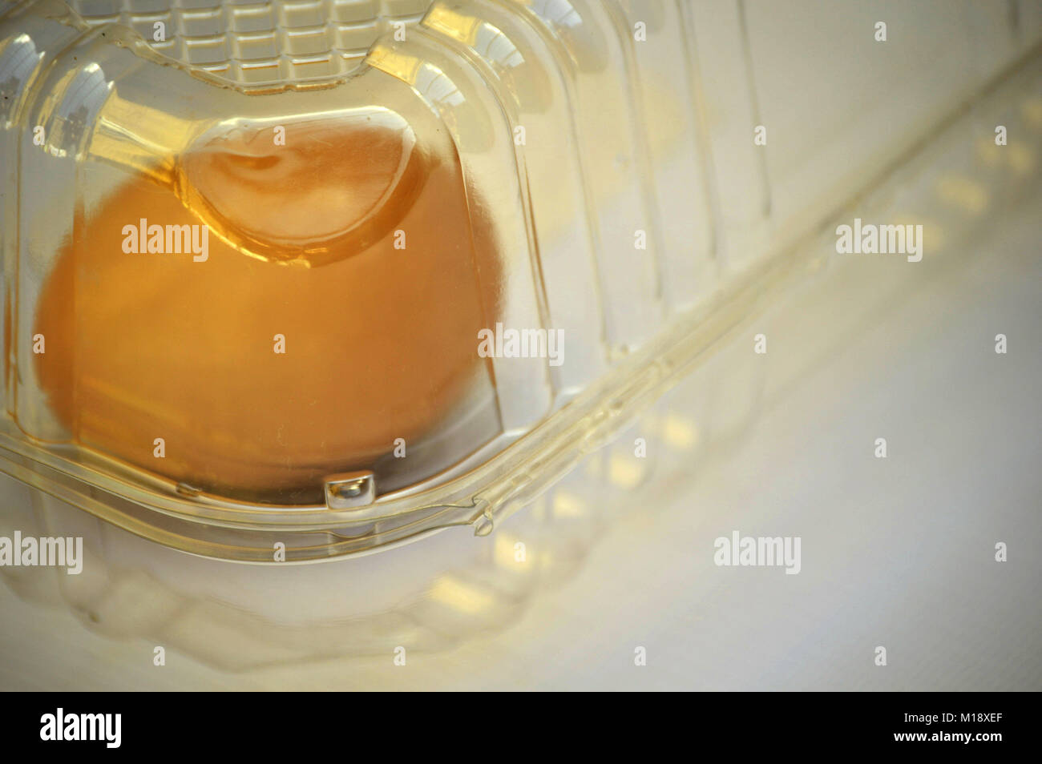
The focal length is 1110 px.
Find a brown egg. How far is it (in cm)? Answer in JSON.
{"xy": [247, 303], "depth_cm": 12.6}
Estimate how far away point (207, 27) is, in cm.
13.0
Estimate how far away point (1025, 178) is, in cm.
12.9
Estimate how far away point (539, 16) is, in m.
0.126
